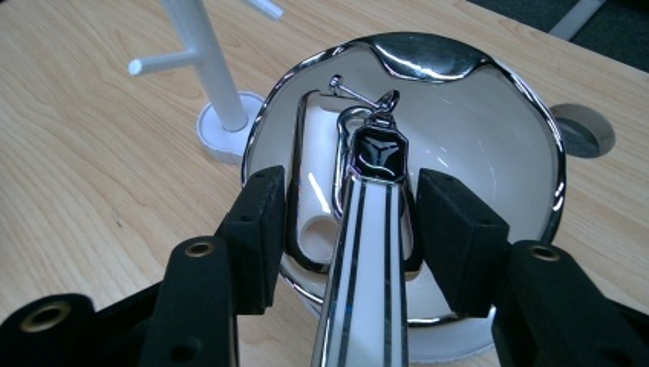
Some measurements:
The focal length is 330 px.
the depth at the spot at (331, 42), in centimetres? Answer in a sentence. Along the camera's viewing axis, the spot at (331, 42) is 30.4 centimetres out.
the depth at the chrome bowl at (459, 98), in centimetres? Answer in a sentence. Along the camera's viewing axis, the chrome bowl at (459, 98) is 14.0 centimetres out.
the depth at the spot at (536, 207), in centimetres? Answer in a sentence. Along the camera's viewing axis, the spot at (536, 207) is 13.0 centimetres out.
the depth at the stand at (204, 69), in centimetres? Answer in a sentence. Along the camera's viewing axis, the stand at (204, 69) is 19.6 centimetres out.
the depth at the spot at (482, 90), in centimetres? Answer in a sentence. Along the camera's viewing axis, the spot at (482, 90) is 13.5 centimetres out.
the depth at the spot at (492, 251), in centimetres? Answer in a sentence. Along the camera's viewing axis, the spot at (492, 251) is 7.3 centimetres out.
